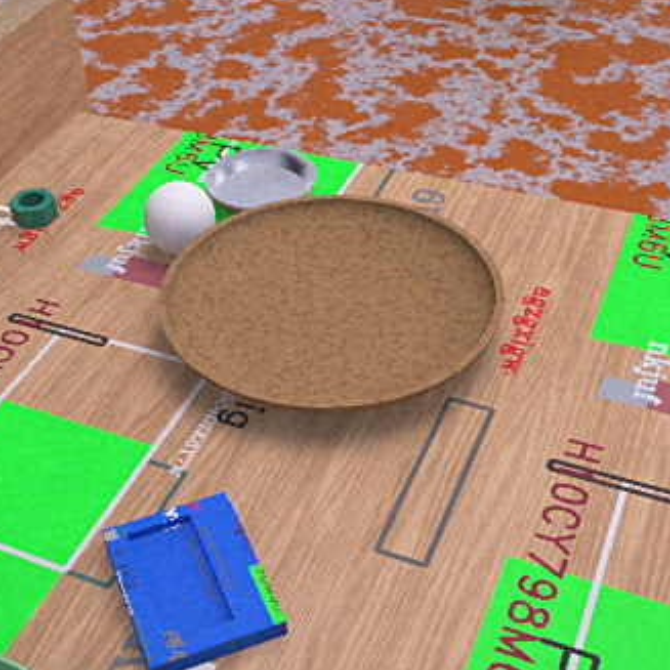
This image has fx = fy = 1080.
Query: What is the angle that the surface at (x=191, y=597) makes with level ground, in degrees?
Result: 0
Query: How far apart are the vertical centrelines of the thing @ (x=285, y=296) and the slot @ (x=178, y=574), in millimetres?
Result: 190
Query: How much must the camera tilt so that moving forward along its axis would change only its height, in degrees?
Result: 50
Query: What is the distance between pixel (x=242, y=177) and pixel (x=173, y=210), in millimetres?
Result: 100
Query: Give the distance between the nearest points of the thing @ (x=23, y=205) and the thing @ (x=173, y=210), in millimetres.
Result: 71
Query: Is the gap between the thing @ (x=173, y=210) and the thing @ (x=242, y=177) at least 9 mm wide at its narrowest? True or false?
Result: True
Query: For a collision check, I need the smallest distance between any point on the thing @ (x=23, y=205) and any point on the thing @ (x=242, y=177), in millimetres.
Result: 94
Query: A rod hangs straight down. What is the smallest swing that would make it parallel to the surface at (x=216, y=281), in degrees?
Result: 67
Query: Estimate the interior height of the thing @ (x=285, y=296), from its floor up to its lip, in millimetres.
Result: 20
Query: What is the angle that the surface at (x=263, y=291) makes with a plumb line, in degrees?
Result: 90
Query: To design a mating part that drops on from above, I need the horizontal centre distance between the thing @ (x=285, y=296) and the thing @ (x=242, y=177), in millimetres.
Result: 136
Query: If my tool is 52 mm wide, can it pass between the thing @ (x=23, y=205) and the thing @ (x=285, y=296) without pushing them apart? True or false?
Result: True
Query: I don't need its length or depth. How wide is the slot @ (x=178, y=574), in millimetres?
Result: 29
